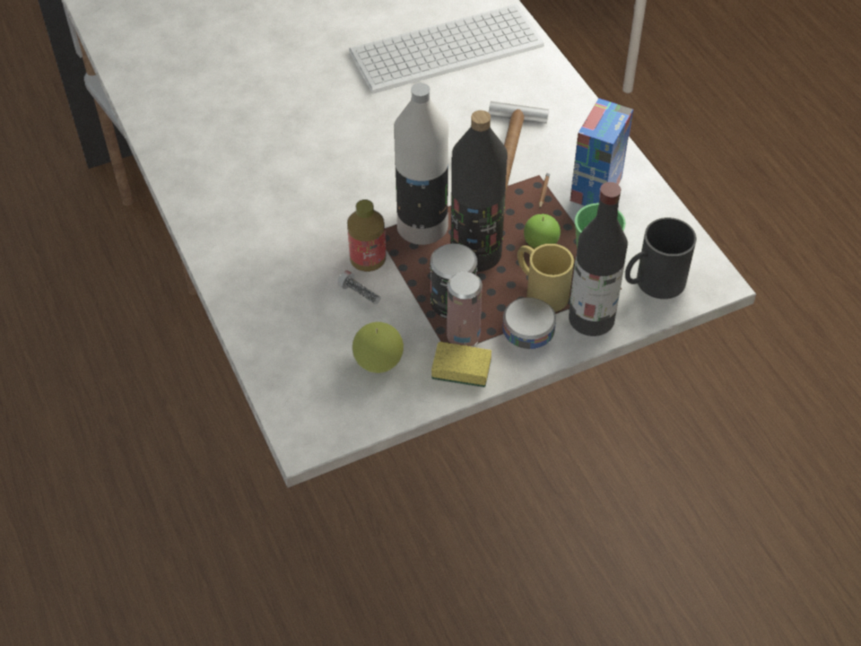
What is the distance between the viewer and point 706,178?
3588mm

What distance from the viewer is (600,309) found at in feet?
6.725

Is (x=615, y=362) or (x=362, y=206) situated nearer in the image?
(x=362, y=206)

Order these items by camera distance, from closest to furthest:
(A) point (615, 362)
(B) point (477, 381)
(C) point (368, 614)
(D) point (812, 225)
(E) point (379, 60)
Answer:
(B) point (477, 381)
(E) point (379, 60)
(C) point (368, 614)
(A) point (615, 362)
(D) point (812, 225)

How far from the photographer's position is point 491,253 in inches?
85.15

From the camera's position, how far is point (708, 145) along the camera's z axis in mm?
3666

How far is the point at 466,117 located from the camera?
95.39 inches

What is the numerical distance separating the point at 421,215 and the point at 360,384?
0.315 metres

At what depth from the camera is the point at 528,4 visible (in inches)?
159.58

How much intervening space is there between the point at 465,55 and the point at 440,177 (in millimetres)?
482

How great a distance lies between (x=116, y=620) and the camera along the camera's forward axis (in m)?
2.785

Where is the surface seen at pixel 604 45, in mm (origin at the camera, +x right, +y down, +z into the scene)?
(524, -839, 3934)

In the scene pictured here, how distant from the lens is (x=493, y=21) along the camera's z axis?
2567mm

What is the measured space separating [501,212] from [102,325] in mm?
1517

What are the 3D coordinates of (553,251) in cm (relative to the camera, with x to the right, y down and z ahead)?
(20.0, -11.6, 211.4)

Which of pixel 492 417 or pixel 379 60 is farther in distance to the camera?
pixel 492 417

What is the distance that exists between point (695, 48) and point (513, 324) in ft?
6.989
